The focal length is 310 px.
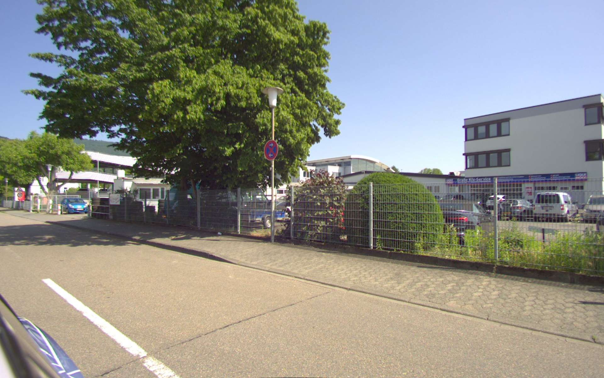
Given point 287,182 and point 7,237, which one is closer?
point 287,182

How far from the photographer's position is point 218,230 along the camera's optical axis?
10533 mm

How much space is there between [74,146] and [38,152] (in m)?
3.78

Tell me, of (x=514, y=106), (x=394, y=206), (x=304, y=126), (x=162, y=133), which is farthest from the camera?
(x=514, y=106)

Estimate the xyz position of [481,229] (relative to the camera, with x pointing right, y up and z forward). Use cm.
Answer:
(413, -91, 704)

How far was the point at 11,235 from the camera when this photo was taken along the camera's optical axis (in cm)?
1135

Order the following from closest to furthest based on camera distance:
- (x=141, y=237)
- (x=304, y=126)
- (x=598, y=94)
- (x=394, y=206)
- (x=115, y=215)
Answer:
(x=394, y=206) < (x=141, y=237) < (x=304, y=126) < (x=115, y=215) < (x=598, y=94)

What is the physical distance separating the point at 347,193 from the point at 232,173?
16.0 ft

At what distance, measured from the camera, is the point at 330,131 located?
51.1 ft

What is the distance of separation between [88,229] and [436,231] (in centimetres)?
1397

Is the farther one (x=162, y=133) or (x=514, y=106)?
(x=514, y=106)

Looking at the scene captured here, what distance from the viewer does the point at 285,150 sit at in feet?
36.9

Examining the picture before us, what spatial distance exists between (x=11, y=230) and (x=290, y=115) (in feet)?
43.9

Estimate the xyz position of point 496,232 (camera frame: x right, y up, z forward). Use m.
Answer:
(4.08, -0.90, 6.43)

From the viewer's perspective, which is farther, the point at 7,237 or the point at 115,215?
the point at 115,215

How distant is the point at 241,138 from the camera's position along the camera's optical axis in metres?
10.5

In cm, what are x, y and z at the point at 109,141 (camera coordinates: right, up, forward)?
(-854, 204, 1431)

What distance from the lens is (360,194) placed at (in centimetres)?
773

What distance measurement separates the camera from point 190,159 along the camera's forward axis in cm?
1267

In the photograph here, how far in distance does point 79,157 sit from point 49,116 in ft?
123

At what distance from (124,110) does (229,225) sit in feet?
19.0

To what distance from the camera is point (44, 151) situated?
39001 millimetres

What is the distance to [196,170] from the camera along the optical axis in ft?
45.5
